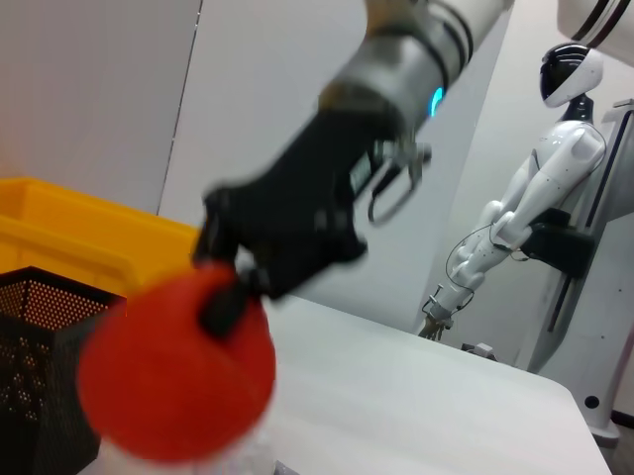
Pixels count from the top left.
How far is point (538, 281) to point (400, 322) (mm)? No need to be exact. -> 1762mm.
Where along the depth axis is point (416, 282), counting from the camera (mm)? No need to be exact. -> 851mm.
I'm trying to figure out if point (394, 230) or point (538, 281) is closer to the camera. Which? -> Point (394, 230).
Estimate depth: point (448, 418). Answer in mm. No need to be exact. -> 584mm.
